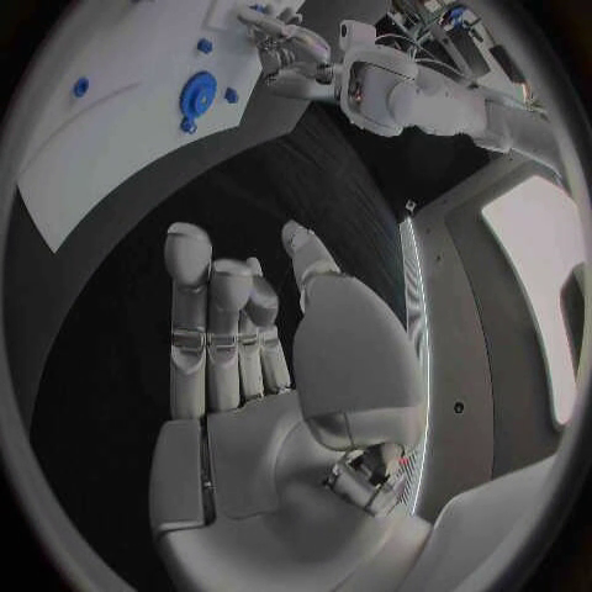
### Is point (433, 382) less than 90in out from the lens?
yep

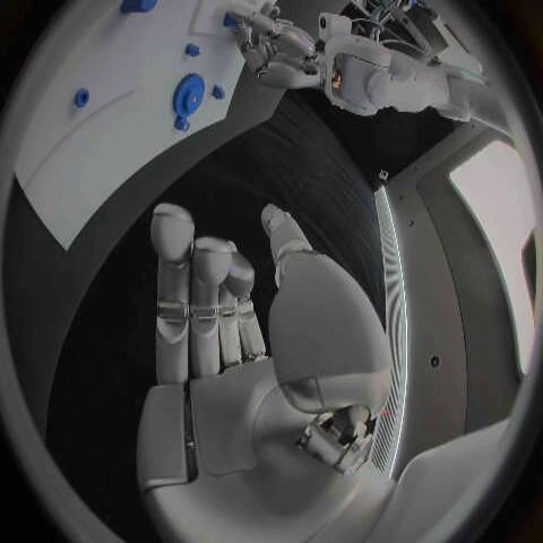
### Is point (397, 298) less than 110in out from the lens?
yep

